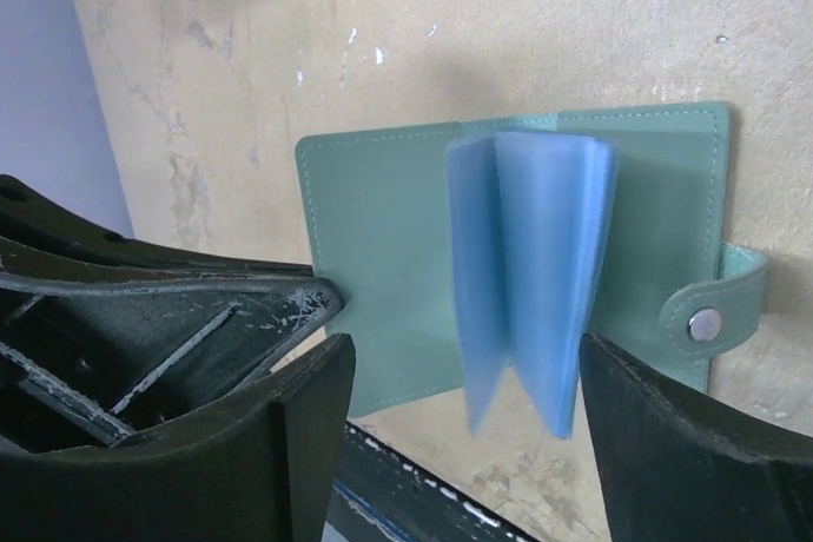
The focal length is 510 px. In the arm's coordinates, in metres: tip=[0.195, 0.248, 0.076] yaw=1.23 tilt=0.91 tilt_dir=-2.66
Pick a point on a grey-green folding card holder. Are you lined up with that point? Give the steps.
Grey-green folding card holder: pixel (679, 299)
Going straight down, the gripper lands at: (527, 315)
Offset right in the picture ≈ 0.050 m
Offset up in the picture ≈ 0.019 m
Picture right, in the arm's axes = (cos(yaw), sin(yaw)) = (cos(1.23), sin(1.23)) = (0.334, 0.942)
Picture up, in the arm's axes = (-sin(yaw), cos(yaw)) = (-0.942, 0.334)
Move = offset right * picture right + offset up * picture up = 0.050 * (0.334, 0.942) + 0.019 * (-0.942, 0.334) = (-0.001, 0.053) m
Goal = tip + move = (0.195, 0.248) + (-0.001, 0.053) = (0.194, 0.301) m
Length of the move = sqrt((-0.001)^2 + 0.053^2) = 0.053 m
Lined up (within 0.02 m)? 0.053 >= 0.02, so no
